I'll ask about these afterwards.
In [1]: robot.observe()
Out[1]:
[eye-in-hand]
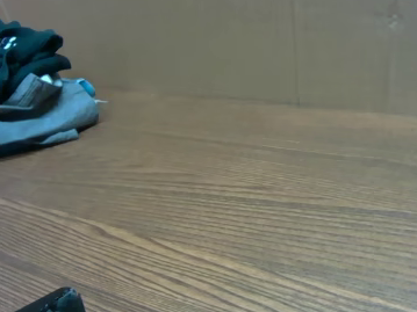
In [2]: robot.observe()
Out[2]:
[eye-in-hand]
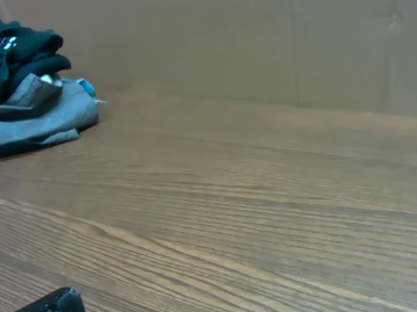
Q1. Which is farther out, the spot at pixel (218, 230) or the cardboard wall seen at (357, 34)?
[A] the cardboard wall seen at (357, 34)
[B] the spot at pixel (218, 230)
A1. [A] the cardboard wall seen at (357, 34)

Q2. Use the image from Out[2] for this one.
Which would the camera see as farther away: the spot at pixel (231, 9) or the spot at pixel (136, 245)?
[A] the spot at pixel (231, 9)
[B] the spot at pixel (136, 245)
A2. [A] the spot at pixel (231, 9)

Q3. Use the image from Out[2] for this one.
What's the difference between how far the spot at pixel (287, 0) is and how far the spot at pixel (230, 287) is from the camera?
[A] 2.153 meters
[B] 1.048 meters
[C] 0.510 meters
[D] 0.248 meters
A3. [D] 0.248 meters

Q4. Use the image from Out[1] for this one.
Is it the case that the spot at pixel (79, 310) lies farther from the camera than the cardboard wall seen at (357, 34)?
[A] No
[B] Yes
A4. [A] No

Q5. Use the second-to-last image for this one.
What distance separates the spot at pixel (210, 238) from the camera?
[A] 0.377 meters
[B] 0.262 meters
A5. [A] 0.377 meters

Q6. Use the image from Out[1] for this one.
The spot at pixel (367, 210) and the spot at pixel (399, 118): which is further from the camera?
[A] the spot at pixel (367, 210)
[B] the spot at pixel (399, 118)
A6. [B] the spot at pixel (399, 118)

